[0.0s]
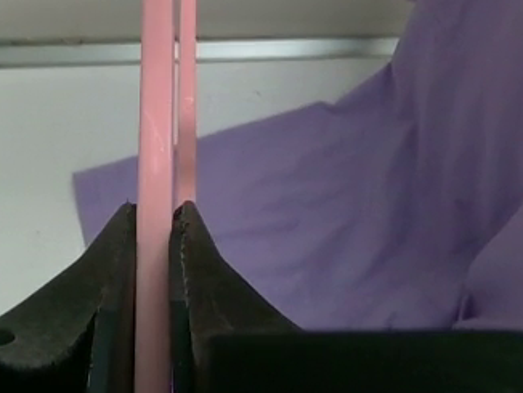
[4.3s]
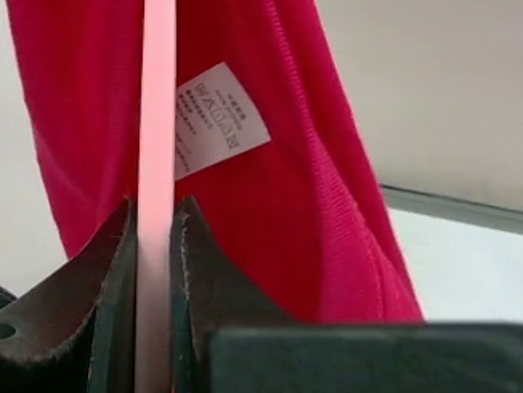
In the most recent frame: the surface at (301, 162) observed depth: 16.7 cm
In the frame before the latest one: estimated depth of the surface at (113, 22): 59.1 cm
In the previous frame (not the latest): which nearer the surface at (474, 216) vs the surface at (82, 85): the surface at (474, 216)
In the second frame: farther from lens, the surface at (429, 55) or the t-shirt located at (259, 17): the surface at (429, 55)
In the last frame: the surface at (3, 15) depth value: 63.9 cm
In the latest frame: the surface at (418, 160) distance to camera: 75.4 cm
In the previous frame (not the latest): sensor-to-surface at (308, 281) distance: 52.1 cm
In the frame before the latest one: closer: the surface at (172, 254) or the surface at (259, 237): the surface at (172, 254)
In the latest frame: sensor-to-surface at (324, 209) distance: 17.1 cm
